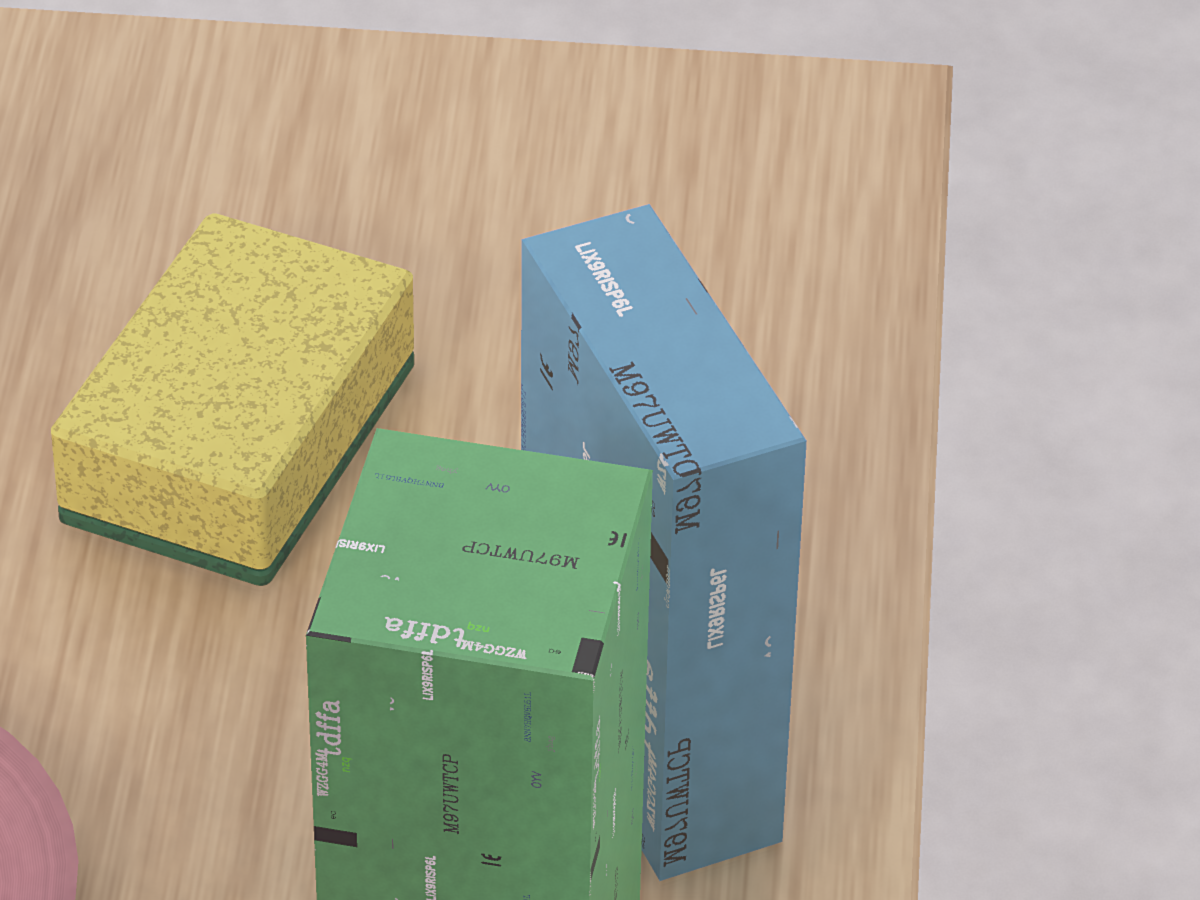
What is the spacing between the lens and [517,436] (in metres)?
1.459

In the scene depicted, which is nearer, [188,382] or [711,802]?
[711,802]

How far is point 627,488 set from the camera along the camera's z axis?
117.9 cm

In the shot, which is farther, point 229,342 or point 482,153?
point 482,153

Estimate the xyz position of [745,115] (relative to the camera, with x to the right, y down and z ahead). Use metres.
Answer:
(0.047, -0.108, 1.568)

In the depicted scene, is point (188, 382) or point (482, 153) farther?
point (482, 153)

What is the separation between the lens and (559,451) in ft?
4.298

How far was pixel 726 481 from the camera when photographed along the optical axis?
1.233 m

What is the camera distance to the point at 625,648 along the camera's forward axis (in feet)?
3.887

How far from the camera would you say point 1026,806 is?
2.391 metres

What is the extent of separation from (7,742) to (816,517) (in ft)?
0.833

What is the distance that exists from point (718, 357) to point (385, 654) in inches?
6.20

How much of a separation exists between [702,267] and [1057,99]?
1.296 metres

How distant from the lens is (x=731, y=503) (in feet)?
4.067

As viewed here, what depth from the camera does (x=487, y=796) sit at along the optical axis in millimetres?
1170

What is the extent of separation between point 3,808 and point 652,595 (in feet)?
0.652

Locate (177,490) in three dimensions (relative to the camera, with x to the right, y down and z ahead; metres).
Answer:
(-0.122, 0.012, 1.397)

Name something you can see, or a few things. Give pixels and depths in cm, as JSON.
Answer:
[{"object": "sponge", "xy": [234, 399], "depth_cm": 141.3}]
